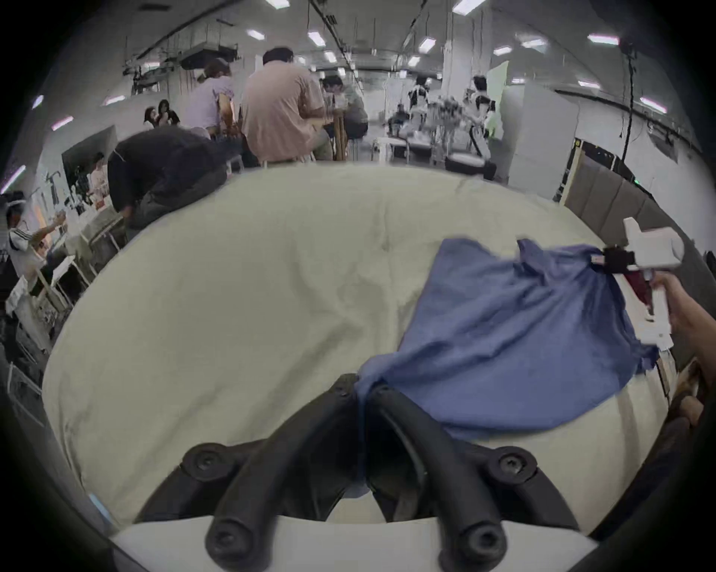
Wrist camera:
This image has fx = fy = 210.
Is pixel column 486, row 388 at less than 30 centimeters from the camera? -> yep
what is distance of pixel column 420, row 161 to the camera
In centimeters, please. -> About 304.0 centimeters.
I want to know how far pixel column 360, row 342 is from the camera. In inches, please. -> Maybe 8.7 inches.
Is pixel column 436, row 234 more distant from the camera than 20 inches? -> nope
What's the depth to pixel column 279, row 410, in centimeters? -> 16.6 centimeters from the camera.
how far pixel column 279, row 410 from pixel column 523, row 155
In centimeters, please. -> I'd say 355.6 centimeters.
